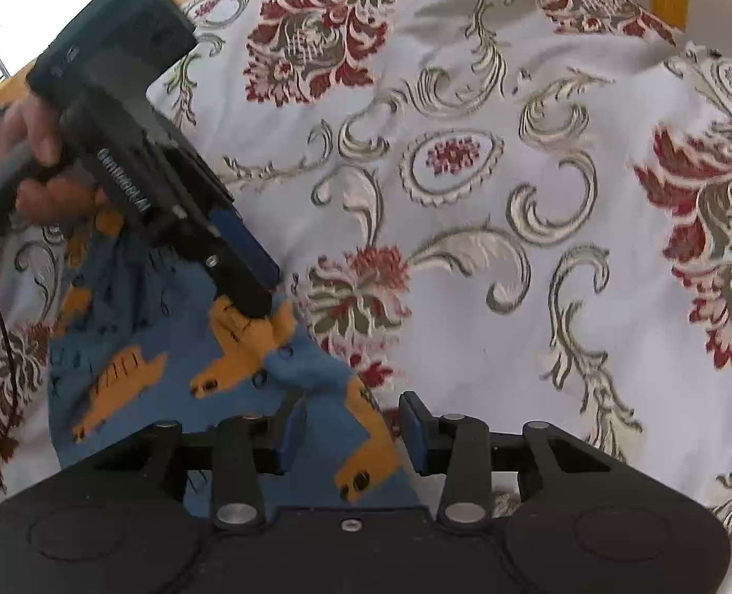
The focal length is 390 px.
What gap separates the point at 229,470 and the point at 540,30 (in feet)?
1.267

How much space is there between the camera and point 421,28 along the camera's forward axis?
0.898 feet

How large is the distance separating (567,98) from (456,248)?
5.92 inches

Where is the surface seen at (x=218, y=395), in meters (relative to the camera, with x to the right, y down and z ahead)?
(-0.074, 0.050, 0.183)

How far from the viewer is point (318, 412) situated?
16.8cm

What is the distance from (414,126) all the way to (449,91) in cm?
4.9

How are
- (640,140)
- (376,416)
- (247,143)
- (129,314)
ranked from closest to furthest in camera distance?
(376,416) → (640,140) → (129,314) → (247,143)

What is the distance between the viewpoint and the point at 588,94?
0.709 feet

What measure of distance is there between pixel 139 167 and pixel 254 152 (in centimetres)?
17.2

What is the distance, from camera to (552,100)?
23.5 cm

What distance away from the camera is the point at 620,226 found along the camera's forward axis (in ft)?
0.584

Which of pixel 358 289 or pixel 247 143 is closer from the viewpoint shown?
pixel 358 289

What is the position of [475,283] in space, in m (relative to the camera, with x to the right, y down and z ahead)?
(0.060, -0.008, 0.208)

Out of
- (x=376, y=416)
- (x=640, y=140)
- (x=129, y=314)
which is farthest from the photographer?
(x=129, y=314)

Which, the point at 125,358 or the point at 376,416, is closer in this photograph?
the point at 376,416

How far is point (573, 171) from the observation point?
0.648 ft

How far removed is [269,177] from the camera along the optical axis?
0.285 meters

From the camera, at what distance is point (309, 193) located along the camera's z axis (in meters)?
0.269

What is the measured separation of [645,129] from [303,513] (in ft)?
0.889

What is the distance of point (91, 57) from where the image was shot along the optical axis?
0.409 ft

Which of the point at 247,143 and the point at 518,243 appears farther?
the point at 247,143

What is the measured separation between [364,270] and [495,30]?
0.264m

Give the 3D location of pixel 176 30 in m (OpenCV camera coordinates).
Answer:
(-0.106, -0.154, 0.164)
